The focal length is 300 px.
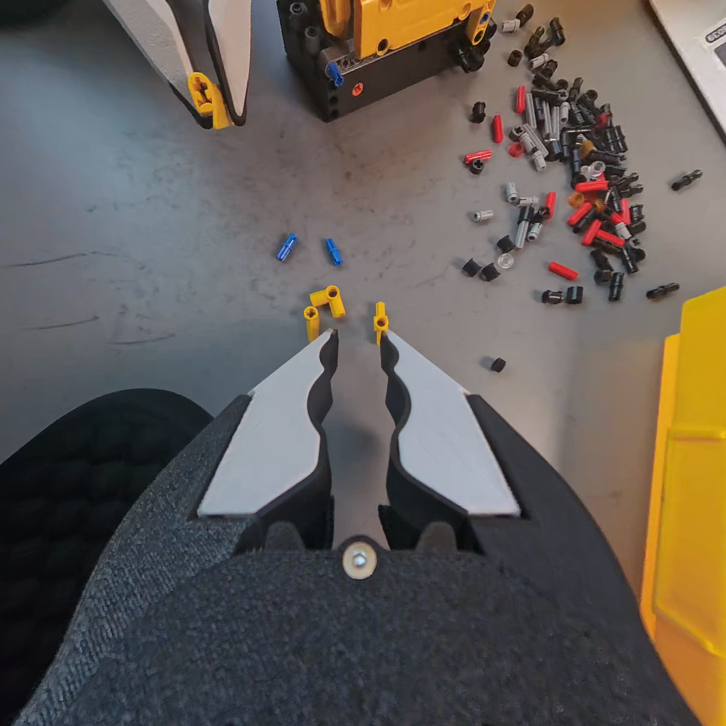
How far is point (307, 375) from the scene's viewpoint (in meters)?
0.10

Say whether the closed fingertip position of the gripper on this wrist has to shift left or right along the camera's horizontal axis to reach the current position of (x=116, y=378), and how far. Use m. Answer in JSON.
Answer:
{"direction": "left", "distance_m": 0.128}

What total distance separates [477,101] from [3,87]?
280 mm

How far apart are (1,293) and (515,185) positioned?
0.29 metres

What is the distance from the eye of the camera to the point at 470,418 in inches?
3.39

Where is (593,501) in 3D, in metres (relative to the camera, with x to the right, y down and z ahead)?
(0.120, 0.072, 0.159)

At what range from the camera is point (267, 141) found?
180 mm

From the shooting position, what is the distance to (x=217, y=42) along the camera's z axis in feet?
0.35

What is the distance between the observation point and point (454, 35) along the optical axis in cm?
17.1

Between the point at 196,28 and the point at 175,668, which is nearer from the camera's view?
the point at 175,668

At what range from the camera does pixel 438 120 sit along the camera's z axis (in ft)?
0.61

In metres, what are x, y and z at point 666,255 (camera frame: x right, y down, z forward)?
(0.179, -0.063, 0.180)

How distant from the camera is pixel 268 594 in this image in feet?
0.15

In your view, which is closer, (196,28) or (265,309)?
(265,309)

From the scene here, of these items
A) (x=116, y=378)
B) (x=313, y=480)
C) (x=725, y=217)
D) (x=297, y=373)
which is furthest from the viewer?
(x=725, y=217)

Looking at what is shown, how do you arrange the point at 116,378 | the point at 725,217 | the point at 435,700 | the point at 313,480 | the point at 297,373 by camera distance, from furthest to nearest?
the point at 725,217 → the point at 116,378 → the point at 297,373 → the point at 313,480 → the point at 435,700

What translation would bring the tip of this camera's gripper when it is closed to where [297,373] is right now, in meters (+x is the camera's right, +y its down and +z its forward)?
(-0.022, 0.018, -0.049)

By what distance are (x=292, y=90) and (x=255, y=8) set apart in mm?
63

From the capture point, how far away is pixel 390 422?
16.1 centimetres

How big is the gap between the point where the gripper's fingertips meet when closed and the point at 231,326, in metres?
0.07

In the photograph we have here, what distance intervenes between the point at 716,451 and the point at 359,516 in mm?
151

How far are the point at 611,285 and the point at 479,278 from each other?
0.07 meters

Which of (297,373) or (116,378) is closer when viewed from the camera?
(297,373)

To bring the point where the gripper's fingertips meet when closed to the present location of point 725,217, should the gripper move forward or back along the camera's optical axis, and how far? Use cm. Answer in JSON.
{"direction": "forward", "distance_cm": 3.2}

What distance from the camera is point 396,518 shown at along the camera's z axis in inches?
6.01

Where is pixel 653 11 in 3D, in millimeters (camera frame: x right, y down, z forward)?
(194, -234, 203)

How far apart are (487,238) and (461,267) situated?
24 millimetres
